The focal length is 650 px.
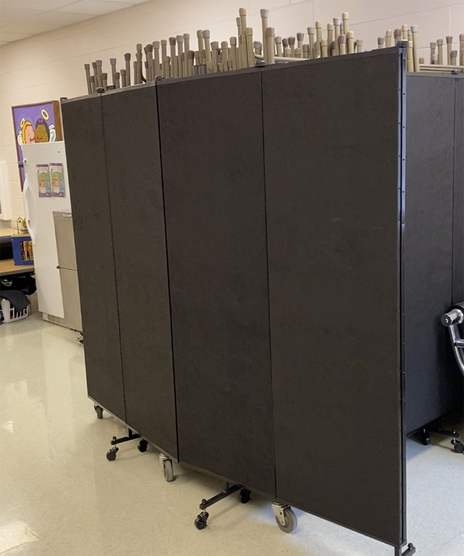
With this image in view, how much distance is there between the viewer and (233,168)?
261 cm

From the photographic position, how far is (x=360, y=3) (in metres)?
4.34

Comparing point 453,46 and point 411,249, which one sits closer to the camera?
point 411,249

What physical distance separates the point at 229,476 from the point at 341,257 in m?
1.22

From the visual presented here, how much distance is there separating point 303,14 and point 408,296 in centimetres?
253

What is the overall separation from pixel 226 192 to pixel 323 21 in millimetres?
2523

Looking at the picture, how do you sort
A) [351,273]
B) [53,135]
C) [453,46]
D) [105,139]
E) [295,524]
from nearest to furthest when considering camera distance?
[351,273] < [295,524] < [105,139] < [453,46] < [53,135]

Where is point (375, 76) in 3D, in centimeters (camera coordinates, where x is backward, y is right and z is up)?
(-211, 47, 66)

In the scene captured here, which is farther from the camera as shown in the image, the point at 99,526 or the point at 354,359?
the point at 99,526

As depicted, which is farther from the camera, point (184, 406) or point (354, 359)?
point (184, 406)

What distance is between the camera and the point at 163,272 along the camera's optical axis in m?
3.04

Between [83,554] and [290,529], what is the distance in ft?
2.87

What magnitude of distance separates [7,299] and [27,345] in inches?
35.2

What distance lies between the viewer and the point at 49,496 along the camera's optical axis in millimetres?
3184

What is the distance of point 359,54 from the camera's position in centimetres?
212

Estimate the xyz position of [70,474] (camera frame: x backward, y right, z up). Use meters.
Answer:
(-3.40, -0.85, -1.03)

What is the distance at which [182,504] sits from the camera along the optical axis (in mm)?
3041

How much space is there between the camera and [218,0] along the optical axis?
5.38 m

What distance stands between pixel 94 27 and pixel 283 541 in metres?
5.72

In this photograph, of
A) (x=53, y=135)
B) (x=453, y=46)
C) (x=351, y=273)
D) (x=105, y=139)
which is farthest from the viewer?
(x=53, y=135)

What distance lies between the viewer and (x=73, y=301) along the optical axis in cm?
579

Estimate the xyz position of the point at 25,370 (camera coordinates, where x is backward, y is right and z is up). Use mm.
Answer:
(-5070, -1620, -726)

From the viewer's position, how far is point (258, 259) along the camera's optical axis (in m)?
2.61
